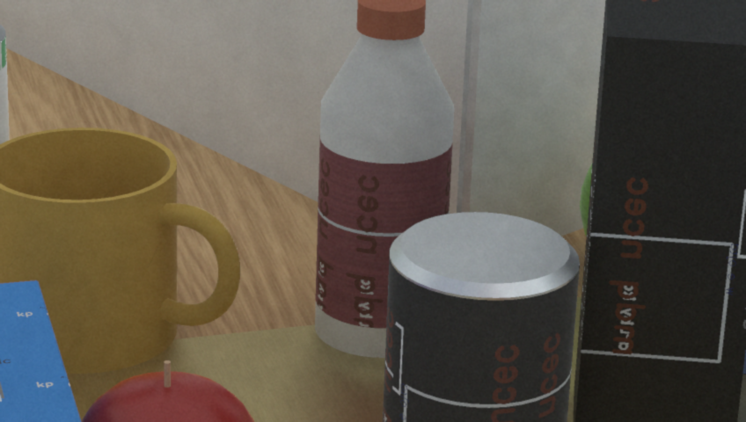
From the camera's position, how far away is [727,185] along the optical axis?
2.853ft

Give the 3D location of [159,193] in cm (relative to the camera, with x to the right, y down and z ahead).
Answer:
(-9.4, -0.8, 97.5)

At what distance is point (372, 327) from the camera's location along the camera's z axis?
100.4cm

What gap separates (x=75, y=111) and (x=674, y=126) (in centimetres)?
51.1

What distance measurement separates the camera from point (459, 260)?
33.43 inches

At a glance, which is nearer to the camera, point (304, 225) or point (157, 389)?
point (157, 389)

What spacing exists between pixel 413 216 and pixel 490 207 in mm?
122

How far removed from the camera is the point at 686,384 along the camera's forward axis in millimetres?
906

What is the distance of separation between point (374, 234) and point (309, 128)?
0.19 meters

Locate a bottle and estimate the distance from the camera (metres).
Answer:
(376, 169), 0.973 metres

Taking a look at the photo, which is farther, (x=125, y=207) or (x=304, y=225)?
(x=304, y=225)

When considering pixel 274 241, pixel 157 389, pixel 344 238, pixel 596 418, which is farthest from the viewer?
pixel 274 241

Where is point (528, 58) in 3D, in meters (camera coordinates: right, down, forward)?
(0.076, -0.074, 1.082)

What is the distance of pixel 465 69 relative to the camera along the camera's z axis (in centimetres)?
106.3

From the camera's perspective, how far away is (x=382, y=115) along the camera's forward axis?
38.01 inches

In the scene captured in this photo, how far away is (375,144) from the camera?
96.8 cm

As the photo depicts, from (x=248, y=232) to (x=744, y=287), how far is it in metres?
0.33

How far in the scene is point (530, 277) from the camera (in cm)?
83.8
